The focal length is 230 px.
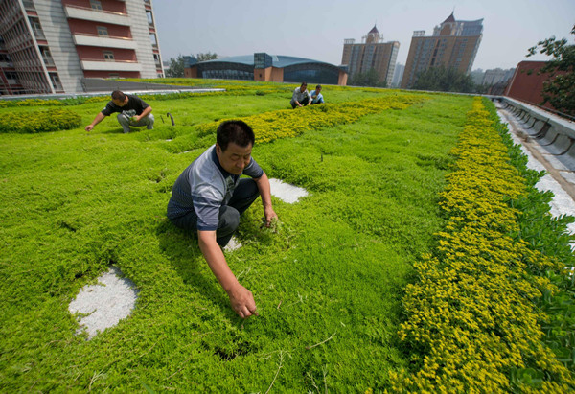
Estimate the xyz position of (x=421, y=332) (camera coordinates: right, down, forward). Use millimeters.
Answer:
(1013, 1024, 1776)

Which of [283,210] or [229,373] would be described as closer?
[229,373]

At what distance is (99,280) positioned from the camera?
8.00ft

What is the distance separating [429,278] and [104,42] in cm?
4088

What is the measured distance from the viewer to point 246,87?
845 inches

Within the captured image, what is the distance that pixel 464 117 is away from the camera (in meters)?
10.7

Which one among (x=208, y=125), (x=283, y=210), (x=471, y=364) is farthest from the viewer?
(x=208, y=125)

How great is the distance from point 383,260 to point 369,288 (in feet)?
1.52

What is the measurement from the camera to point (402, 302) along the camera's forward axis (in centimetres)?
204

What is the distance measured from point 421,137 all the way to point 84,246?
789cm

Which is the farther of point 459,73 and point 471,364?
point 459,73

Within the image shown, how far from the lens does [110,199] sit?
356 cm

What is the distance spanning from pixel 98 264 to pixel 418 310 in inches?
125

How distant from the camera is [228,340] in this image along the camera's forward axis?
1.86 metres

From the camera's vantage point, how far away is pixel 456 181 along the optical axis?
13.1ft

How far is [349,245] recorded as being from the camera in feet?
9.26

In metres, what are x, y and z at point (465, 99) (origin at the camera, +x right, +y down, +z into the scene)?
(16.58, -9.12, 21.86)

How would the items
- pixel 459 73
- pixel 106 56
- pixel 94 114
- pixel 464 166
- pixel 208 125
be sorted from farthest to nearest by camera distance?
pixel 459 73 → pixel 106 56 → pixel 94 114 → pixel 208 125 → pixel 464 166

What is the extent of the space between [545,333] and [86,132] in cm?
980

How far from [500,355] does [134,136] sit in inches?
316

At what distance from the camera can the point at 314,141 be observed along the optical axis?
6.20 m

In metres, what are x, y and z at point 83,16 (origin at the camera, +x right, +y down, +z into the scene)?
(-23.37, -20.68, 26.89)

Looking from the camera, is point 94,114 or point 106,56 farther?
point 106,56
